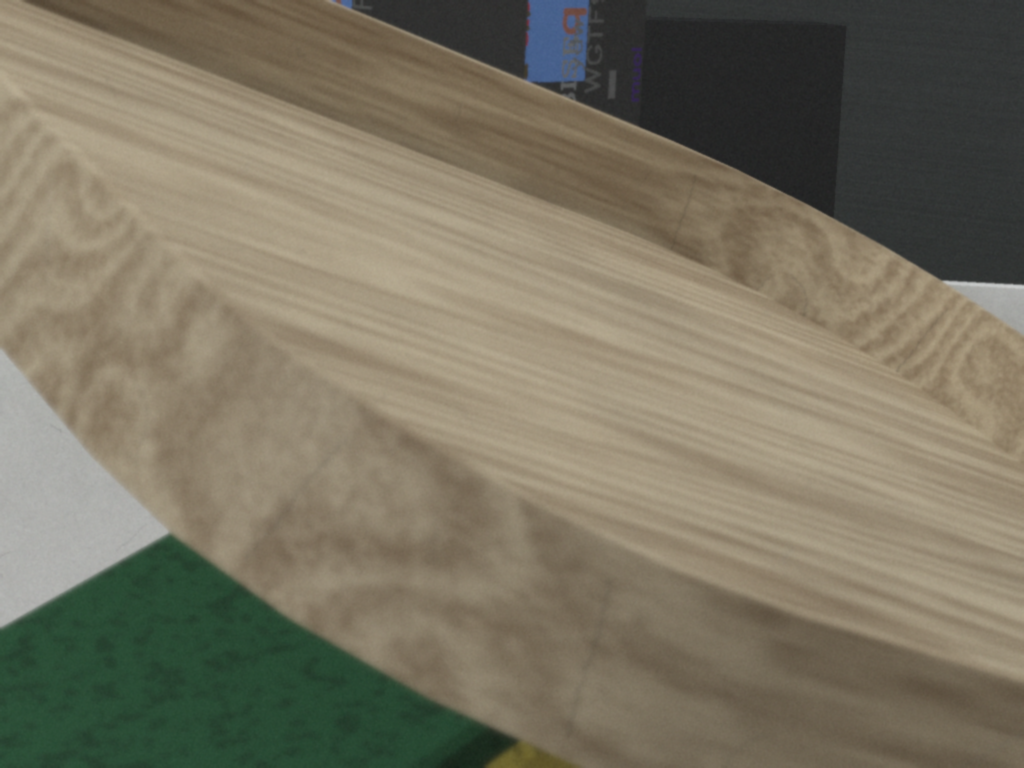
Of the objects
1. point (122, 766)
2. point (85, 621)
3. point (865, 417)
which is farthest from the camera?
point (865, 417)

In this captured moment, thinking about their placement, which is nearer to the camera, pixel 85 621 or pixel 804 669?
pixel 804 669

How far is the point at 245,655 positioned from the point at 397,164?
166mm

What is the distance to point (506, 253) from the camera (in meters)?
0.49

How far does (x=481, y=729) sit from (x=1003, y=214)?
3272 millimetres

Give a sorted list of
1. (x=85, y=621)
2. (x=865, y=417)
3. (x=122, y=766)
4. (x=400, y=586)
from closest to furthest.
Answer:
1. (x=400, y=586)
2. (x=122, y=766)
3. (x=85, y=621)
4. (x=865, y=417)

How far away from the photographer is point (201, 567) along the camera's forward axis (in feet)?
1.27

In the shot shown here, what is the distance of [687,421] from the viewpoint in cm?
44.3

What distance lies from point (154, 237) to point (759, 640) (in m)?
0.07

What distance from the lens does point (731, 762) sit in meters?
0.30

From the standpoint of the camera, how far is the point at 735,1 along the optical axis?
3770 mm

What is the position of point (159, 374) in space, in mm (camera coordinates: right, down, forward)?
(-33, -1, 306)

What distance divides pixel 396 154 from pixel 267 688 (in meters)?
0.18

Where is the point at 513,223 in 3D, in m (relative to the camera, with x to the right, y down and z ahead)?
(0.000, -0.025, 0.518)

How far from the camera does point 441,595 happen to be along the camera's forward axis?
0.958 ft

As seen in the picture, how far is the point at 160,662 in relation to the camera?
14.30 inches

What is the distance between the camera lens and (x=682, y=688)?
0.976 feet

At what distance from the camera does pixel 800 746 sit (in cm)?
30.7

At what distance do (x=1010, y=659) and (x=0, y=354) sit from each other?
0.28m

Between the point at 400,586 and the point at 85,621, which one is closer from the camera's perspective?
the point at 400,586

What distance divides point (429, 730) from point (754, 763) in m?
0.05

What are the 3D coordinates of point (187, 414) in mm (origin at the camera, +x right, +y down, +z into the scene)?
(-30, 3, 302)
